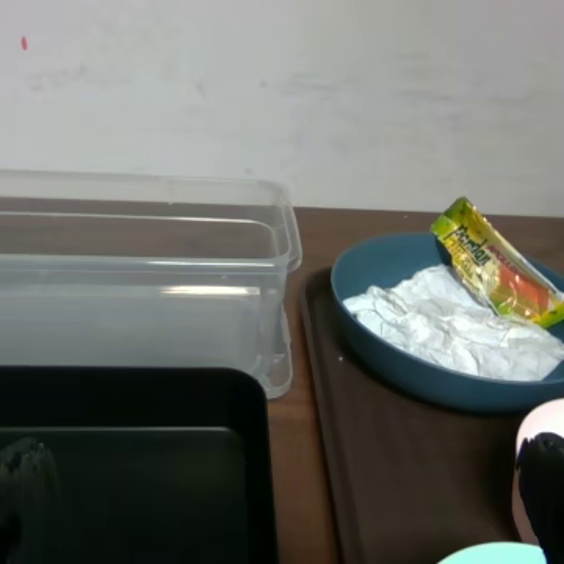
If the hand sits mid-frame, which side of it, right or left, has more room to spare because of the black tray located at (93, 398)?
right
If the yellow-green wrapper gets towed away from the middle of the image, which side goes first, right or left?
right
